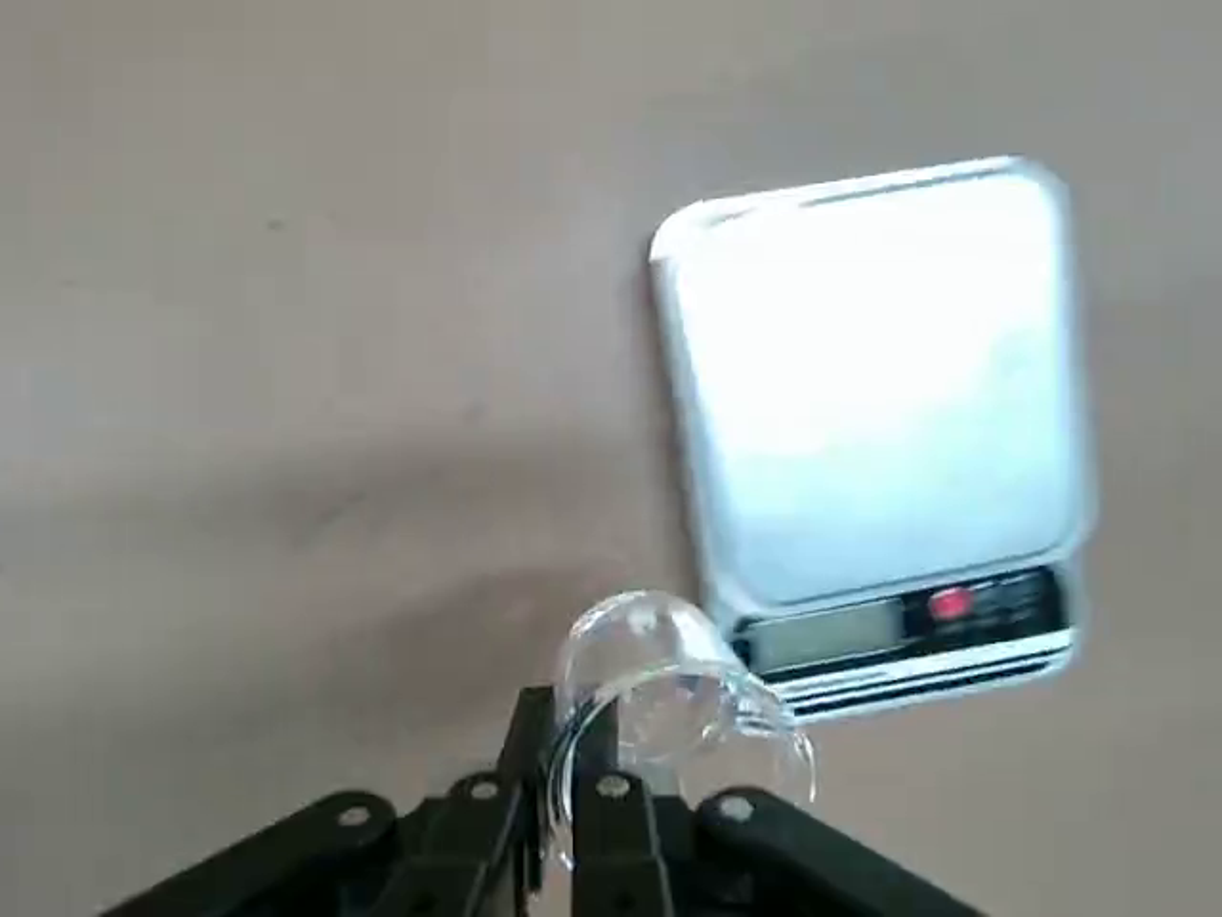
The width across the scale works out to 5.8 inches.
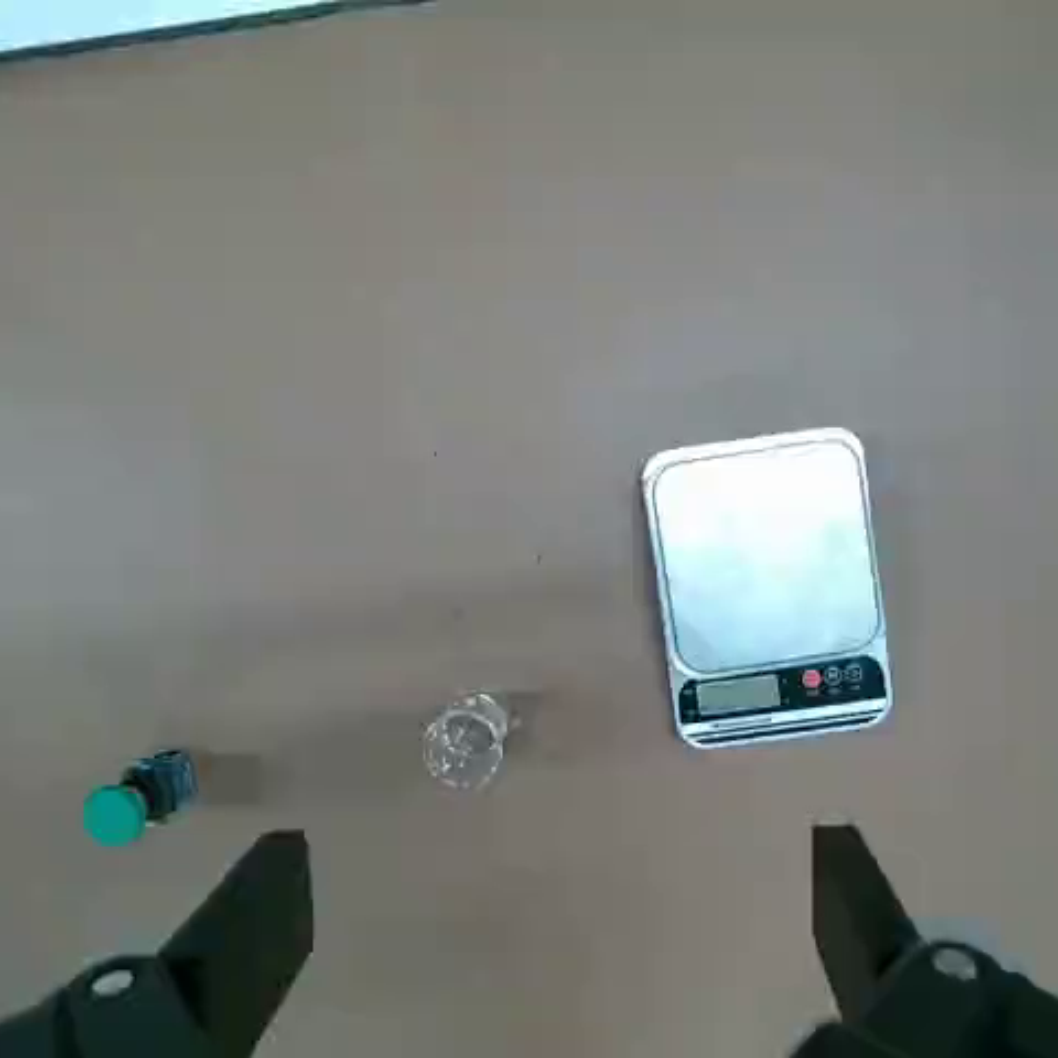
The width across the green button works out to 1.5 inches.
